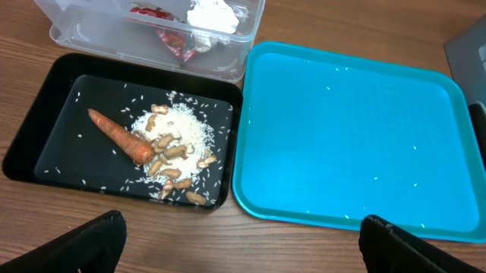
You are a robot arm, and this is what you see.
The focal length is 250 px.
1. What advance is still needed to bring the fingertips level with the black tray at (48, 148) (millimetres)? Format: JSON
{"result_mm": 220}
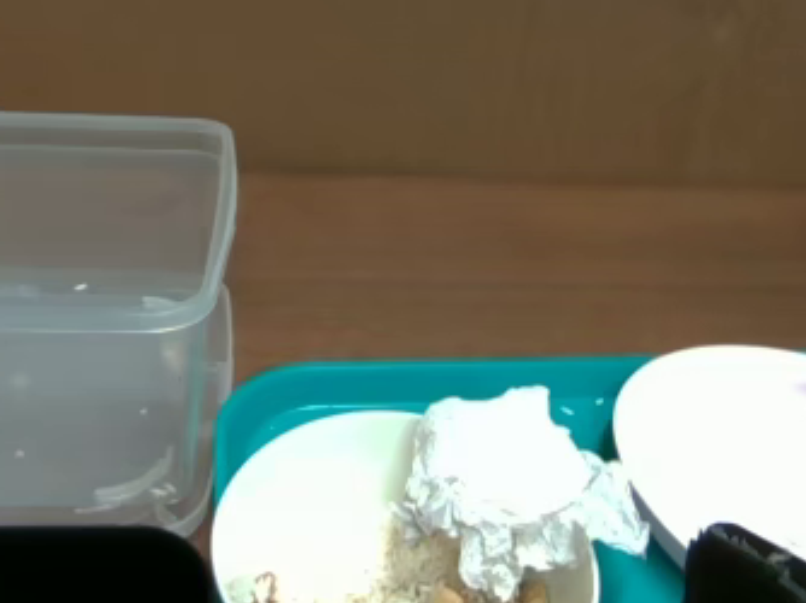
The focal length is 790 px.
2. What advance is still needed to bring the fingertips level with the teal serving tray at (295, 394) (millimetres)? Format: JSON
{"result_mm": 234}
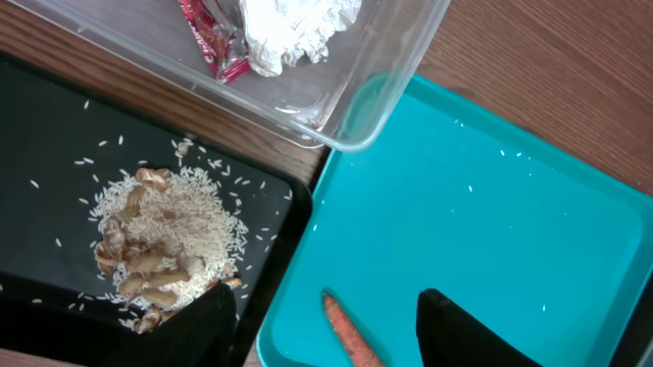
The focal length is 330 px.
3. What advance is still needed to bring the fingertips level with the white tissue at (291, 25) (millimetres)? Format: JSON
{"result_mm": 188}
